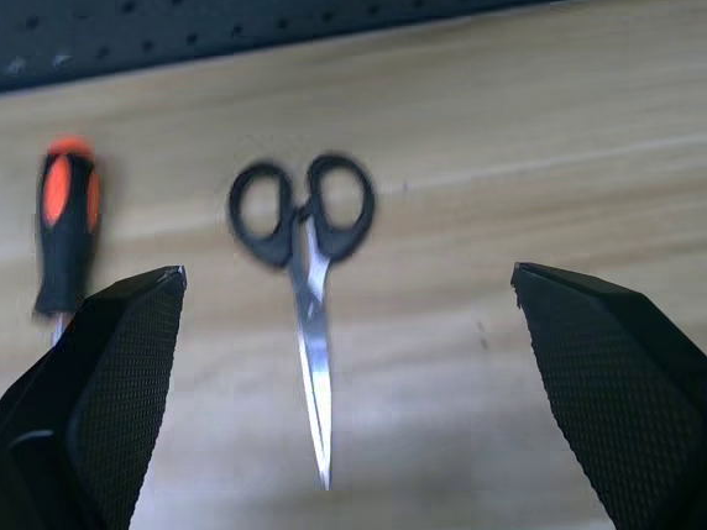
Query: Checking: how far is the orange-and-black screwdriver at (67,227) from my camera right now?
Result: About 22.0 centimeters.
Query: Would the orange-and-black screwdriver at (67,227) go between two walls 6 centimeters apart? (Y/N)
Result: Y.
